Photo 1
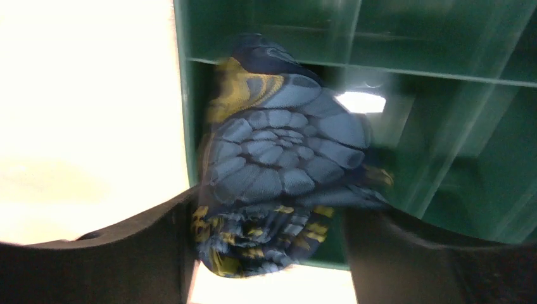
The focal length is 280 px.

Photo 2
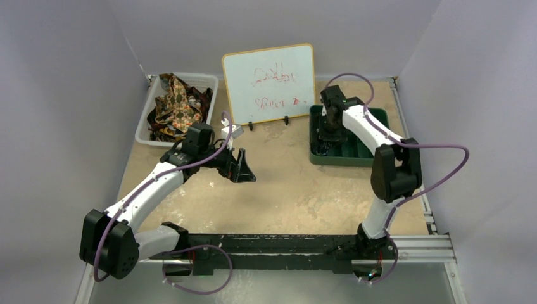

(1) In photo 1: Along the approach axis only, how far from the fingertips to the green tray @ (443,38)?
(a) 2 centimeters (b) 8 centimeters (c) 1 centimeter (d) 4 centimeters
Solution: b
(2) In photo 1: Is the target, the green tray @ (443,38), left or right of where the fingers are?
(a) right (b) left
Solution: a
